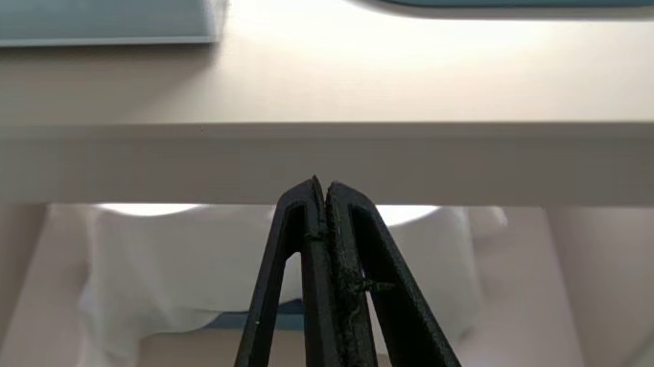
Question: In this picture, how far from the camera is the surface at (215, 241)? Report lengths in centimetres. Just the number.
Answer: 72.4

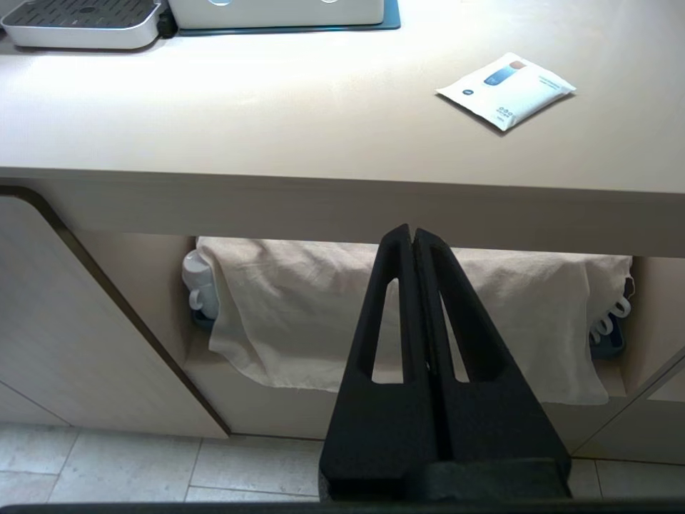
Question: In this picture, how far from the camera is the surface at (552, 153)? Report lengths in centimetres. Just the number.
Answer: 44.4

